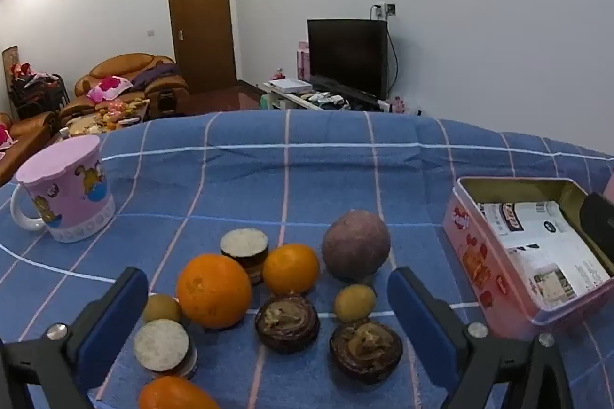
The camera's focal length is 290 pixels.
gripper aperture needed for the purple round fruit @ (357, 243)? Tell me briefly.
Width-wise, the purple round fruit @ (357, 243) comes in at 1.9 in.
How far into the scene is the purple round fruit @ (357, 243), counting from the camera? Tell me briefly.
From the lens, the purple round fruit @ (357, 243) is about 6.6 in away.
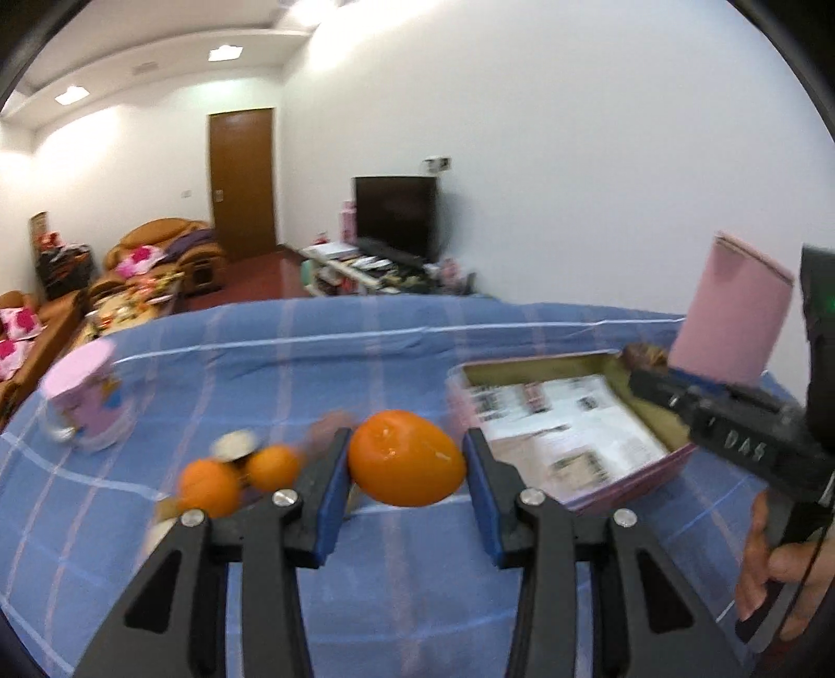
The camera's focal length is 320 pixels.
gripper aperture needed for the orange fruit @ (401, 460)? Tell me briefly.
Width-wise, the orange fruit @ (401, 460) comes in at 1.6 in.
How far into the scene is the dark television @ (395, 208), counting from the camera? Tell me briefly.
From the lens, the dark television @ (395, 208) is about 64.3 in away.
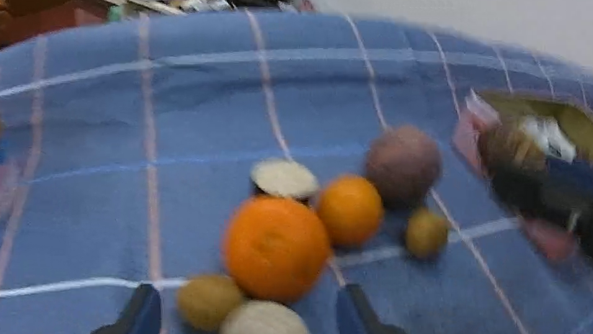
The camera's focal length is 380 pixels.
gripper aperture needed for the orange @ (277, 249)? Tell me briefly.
Width-wise, the orange @ (277, 249) comes in at 1.8 in.
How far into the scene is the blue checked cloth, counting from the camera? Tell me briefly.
From the lens, the blue checked cloth is about 10.3 in away.
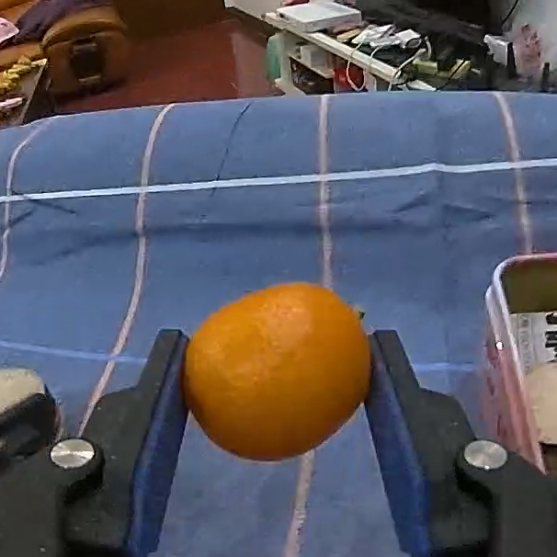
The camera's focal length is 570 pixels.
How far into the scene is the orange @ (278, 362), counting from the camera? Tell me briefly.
From the lens, the orange @ (278, 362) is about 4.0 in away.
